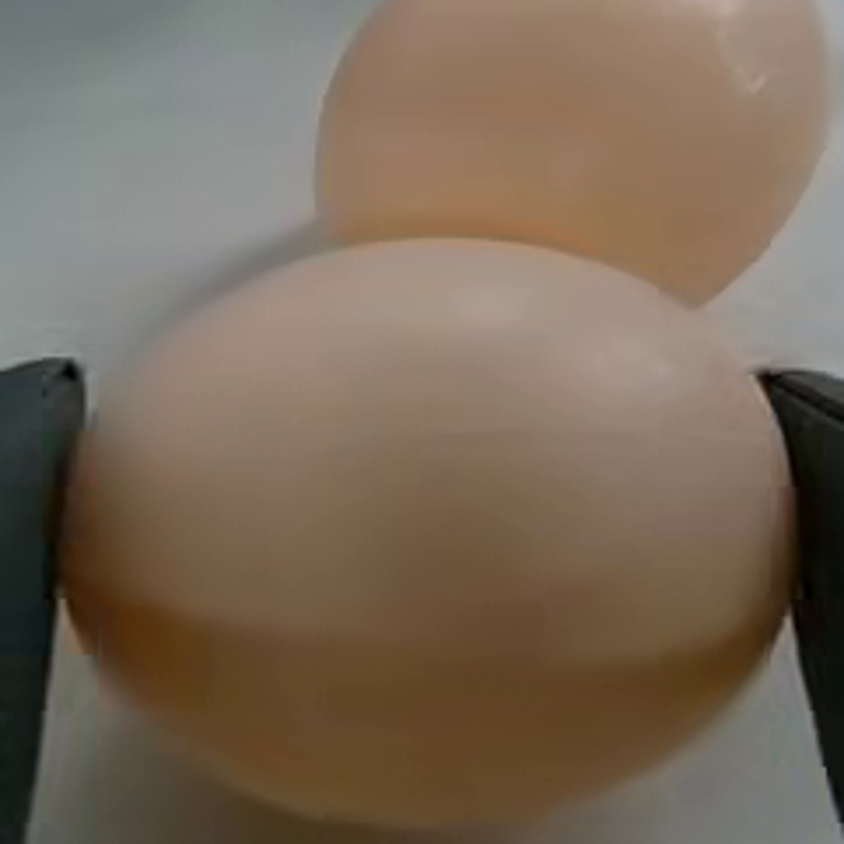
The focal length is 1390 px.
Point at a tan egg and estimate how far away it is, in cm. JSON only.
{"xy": [590, 82], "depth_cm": 10.9}
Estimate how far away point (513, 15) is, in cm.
11.2
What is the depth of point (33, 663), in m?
0.087
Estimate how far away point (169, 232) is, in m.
0.138
